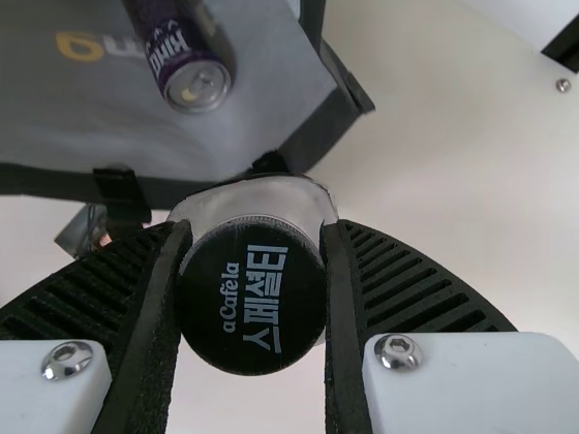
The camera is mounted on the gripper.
Of the surface at (569,74) and the surface at (214,280), which sits deeper in the scene? Reply in plain English. -> Between the surface at (569,74) and the surface at (214,280), the object deeper in the scene is the surface at (569,74).
depth of the surface at (387,230)
Report lengths in millimeters. Reply in plain English. -> From the viewpoint of this photo, the surface at (387,230) is 371 mm away.
Depth of the black cap at (252,295) from the viewer? Report lengths in millimeters. Reply in plain English. -> The camera sees the black cap at (252,295) at a depth of 99 mm.
How far off is the surface at (576,280) from whoever took this picture? Report lengths in millimeters. Reply in plain English. -> As far as I can tell, the surface at (576,280) is 360 mm from the camera.
For this image, determine the depth of the surface at (165,245). Report lengths in millimeters. Reply in plain English. -> Along the camera's viewing axis, the surface at (165,245) is 106 mm out.
Quick one: depth of the surface at (87,353)? Report lengths in millimeters. Reply in plain English. -> The surface at (87,353) appears at a camera distance of 64 mm.
Distance of the surface at (184,417) from camera < 200 mm? Write 1 for yes and 0 for no. -> 0
